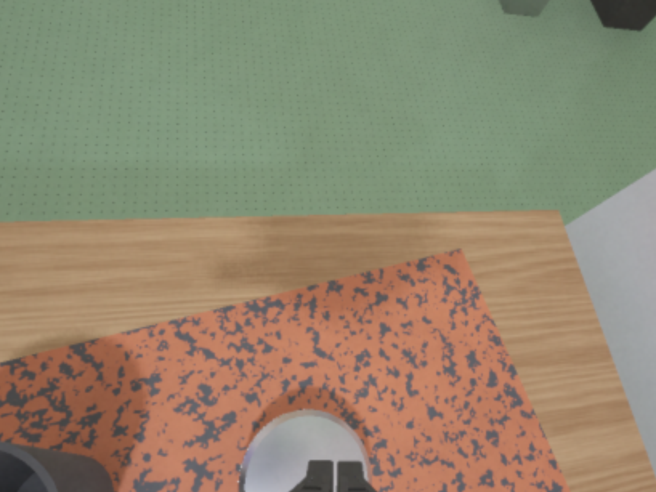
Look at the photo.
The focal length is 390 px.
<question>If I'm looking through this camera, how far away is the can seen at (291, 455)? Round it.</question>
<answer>About 0.24 m</answer>
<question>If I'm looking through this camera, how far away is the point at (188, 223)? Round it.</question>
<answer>About 0.33 m</answer>
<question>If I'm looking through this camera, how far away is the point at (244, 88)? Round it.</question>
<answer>About 1.27 m</answer>
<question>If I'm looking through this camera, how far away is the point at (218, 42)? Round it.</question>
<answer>About 1.33 m</answer>
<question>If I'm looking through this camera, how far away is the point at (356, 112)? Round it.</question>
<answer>About 1.31 m</answer>
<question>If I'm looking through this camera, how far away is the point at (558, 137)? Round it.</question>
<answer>About 1.44 m</answer>
